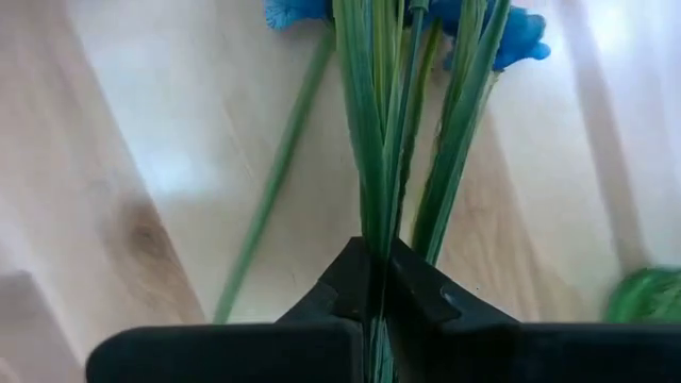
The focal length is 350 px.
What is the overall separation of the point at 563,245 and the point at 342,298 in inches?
5.50

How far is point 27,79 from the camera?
11.1 cm

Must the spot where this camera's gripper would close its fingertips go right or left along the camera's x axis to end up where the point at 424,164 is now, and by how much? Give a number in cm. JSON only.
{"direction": "right", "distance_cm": 2.3}

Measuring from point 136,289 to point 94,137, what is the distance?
55 millimetres

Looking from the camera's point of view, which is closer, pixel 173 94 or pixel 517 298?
pixel 173 94

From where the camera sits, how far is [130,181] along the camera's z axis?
0.120m

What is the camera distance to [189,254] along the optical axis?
4.95 inches

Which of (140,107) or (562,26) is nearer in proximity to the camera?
(140,107)

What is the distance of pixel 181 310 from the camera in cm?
12.7

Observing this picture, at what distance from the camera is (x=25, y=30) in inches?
4.33

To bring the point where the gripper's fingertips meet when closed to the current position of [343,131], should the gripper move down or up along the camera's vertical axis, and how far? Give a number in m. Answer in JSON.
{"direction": "up", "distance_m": 0.044}

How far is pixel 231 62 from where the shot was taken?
0.124 metres

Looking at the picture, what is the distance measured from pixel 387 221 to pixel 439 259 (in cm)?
5.7

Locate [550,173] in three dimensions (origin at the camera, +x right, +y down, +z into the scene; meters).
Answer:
(0.094, -0.010, 0.156)

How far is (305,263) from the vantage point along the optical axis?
0.135 m

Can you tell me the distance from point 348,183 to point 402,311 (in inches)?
2.69

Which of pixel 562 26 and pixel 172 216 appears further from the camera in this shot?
pixel 562 26

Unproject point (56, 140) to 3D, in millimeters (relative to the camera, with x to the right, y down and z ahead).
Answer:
(-96, -18, 114)

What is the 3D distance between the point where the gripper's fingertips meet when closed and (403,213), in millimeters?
35

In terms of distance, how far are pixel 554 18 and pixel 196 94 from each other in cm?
15.4

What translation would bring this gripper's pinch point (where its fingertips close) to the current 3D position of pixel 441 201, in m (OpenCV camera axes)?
(0.022, -0.017, 0.005)

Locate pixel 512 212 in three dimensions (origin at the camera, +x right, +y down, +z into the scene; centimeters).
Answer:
(7.5, 0.8, 15.3)

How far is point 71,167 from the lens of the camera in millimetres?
116

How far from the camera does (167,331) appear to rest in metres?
0.036
